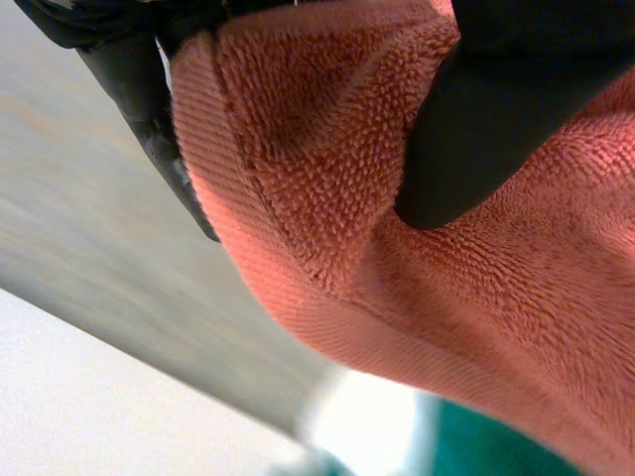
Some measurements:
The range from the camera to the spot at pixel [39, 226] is 0.499 m.
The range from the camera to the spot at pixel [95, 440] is 0.462 m.
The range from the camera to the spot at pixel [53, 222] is 0.501 m.
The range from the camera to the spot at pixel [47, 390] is 0.461 m.
